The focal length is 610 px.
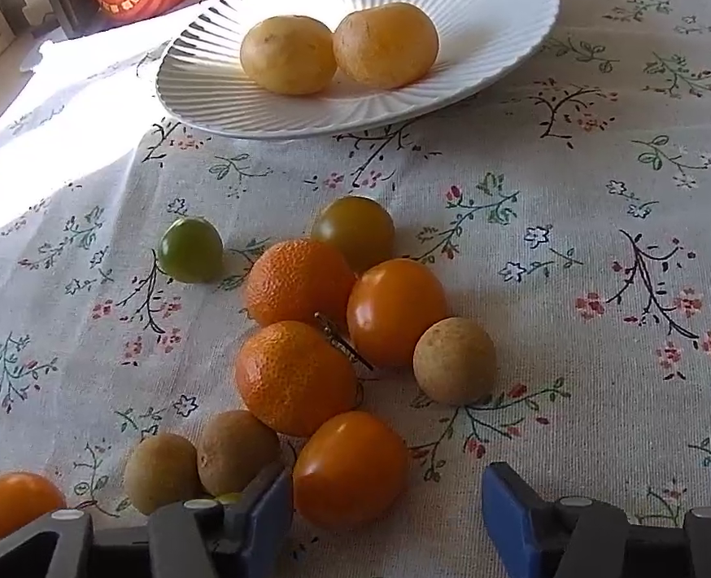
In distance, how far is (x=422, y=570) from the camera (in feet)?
0.500

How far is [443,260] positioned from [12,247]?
0.232m

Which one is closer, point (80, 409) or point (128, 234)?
point (80, 409)

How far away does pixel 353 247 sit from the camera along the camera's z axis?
217 millimetres

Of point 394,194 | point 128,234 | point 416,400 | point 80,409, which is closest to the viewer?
point 416,400

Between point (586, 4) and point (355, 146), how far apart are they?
6.98 inches

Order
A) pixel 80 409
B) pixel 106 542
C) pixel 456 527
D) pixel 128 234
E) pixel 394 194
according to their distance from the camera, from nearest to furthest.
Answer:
pixel 106 542 → pixel 456 527 → pixel 80 409 → pixel 394 194 → pixel 128 234

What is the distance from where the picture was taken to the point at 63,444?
0.688ft

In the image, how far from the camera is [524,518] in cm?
9.5

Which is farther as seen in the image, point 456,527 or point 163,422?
point 163,422

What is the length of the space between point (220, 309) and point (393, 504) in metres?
0.107

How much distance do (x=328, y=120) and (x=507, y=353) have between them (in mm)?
123

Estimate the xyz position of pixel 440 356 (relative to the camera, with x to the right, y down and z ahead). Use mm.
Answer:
(24, 19, 170)

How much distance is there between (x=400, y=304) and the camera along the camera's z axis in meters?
0.186

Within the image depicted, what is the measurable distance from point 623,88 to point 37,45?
5.478 ft

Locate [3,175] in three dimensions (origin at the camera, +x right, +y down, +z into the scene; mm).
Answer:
(-233, -79, 349)

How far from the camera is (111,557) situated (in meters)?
0.085

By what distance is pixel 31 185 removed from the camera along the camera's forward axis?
12.94 inches

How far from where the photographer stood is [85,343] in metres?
0.236

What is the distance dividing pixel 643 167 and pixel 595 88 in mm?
59

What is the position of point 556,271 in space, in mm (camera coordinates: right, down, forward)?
(68, -7, 200)

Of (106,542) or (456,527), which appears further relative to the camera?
(456,527)

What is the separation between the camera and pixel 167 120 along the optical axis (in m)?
0.313
